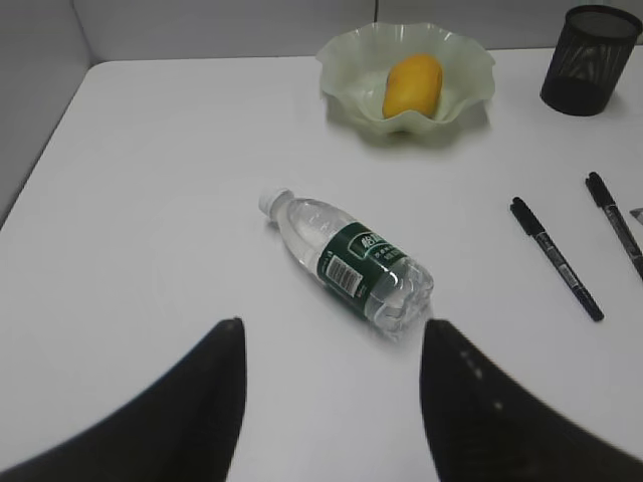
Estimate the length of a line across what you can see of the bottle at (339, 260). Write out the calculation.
Actual size ~ 5.9 cm
Edge pixels: (321, 282), (367, 228)
Size in pixels = sqrt((367 - 321)**2 + (282 - 228)**2) = 71 px
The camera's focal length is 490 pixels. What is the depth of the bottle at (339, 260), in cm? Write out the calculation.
Distance from the camera = focal length * actual size / size in pixels = 490 * 5.9 / 71 = 40.7 cm
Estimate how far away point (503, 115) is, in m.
0.598
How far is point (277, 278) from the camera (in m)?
0.434
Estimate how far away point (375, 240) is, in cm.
39.4
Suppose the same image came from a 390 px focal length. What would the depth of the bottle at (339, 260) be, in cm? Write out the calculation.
Distance from the camera = focal length * actual size / size in pixels = 390 * 5.9 / 71 = 32.4 cm
